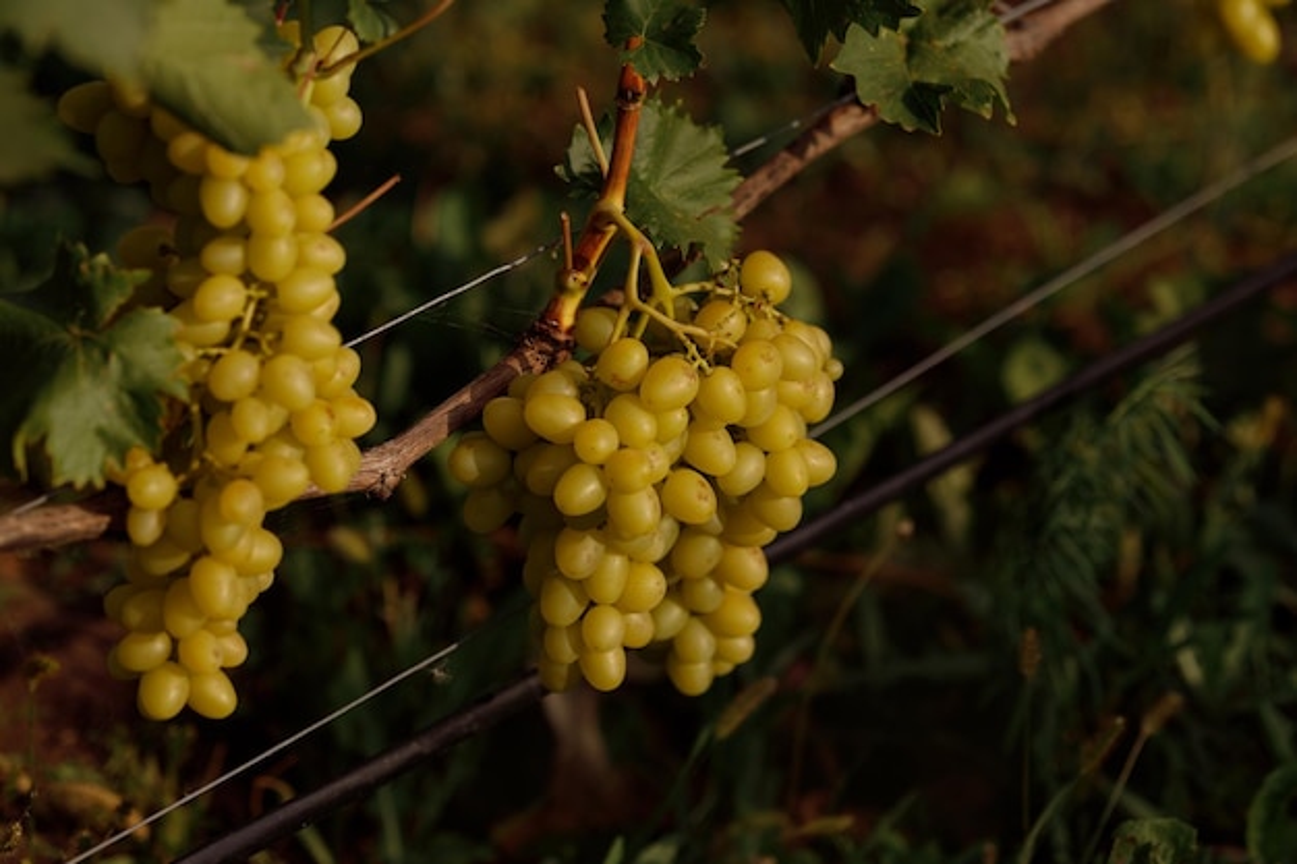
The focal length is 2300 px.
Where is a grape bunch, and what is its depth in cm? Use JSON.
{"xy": [233, 371], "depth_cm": 80.2}
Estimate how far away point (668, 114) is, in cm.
94.9
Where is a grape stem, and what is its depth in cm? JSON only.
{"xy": [606, 204], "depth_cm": 90.9}
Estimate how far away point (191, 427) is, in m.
0.830
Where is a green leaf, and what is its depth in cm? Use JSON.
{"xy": [668, 181], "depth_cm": 94.7}
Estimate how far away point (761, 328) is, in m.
0.889
